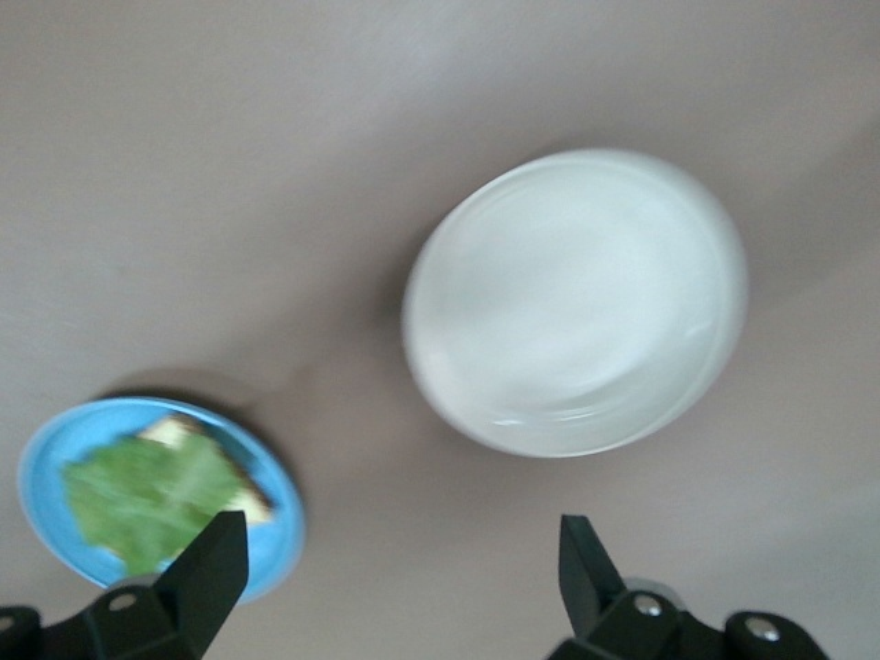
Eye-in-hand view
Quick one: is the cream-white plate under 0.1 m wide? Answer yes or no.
No.
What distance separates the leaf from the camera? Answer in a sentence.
The distance from the camera to the leaf is 0.376 m.
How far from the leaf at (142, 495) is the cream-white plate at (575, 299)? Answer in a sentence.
The direct distance between the cream-white plate at (575, 299) and the leaf at (142, 495) works out to 0.331 m.
